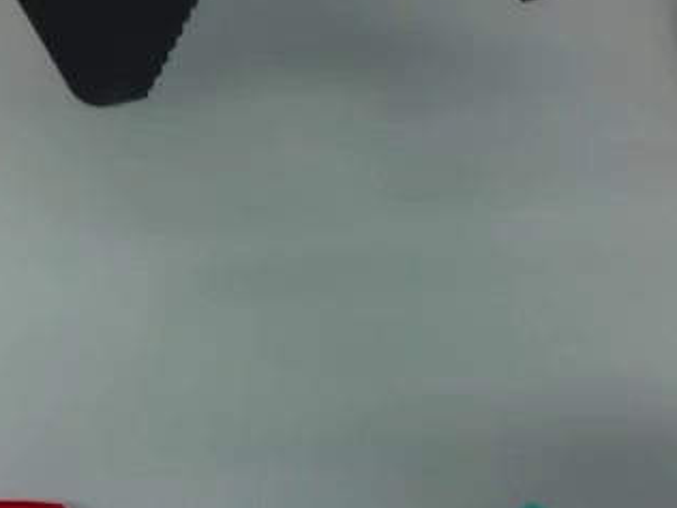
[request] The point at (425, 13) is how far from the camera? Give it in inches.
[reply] 13.7 in
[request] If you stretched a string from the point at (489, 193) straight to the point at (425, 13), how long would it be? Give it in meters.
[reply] 0.068 m
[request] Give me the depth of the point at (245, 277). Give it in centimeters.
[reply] 27.9 cm
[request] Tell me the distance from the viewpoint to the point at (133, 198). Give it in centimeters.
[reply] 29.4 cm
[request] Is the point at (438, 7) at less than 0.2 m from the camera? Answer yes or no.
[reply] no
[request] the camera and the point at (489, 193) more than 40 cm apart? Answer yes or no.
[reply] no
